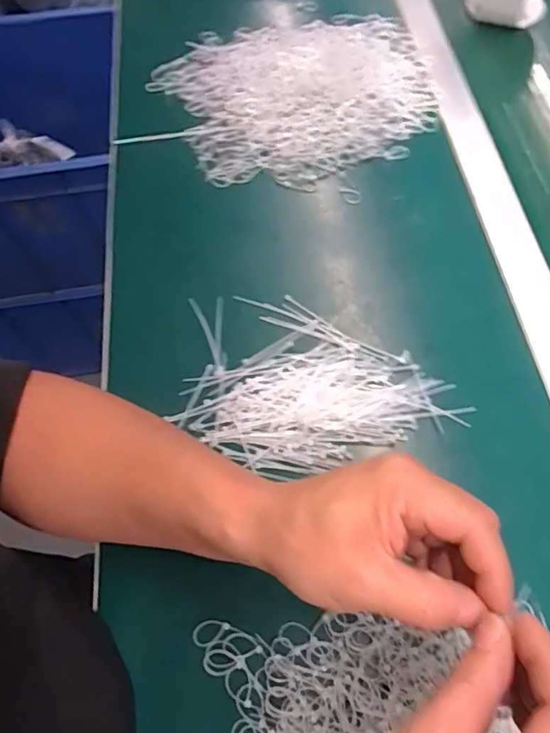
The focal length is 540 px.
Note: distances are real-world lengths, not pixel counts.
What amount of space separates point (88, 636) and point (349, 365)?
0.255m

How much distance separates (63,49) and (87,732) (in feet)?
3.672

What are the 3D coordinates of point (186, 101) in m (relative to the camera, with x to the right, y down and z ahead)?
(-0.089, -0.282, 0.606)

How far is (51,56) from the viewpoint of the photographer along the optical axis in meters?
1.067

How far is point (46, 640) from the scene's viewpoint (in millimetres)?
310

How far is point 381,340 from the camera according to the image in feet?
1.428

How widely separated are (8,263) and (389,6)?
73.2cm

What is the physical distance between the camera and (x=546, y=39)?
61.0 centimetres

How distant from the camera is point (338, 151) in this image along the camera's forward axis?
0.541 m

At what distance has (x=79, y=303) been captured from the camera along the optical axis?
3.522 feet

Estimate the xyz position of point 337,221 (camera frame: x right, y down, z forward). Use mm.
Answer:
(62, -134, 506)

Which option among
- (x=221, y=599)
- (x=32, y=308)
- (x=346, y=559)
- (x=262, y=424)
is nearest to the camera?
(x=346, y=559)

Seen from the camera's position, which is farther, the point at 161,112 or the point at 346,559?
the point at 161,112

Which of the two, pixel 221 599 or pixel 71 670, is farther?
pixel 221 599

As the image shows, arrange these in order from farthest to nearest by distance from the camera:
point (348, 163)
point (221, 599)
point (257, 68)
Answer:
point (257, 68) → point (348, 163) → point (221, 599)

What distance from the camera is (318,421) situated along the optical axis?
399 millimetres

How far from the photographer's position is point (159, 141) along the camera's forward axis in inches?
23.08

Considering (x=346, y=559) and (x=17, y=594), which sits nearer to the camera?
(x=346, y=559)

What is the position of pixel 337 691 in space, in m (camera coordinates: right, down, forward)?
(0.039, 0.194, 0.306)

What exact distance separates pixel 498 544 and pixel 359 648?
144 millimetres

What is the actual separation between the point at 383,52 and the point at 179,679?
2.072 ft

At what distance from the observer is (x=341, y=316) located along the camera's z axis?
0.450m

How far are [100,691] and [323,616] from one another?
0.457 ft
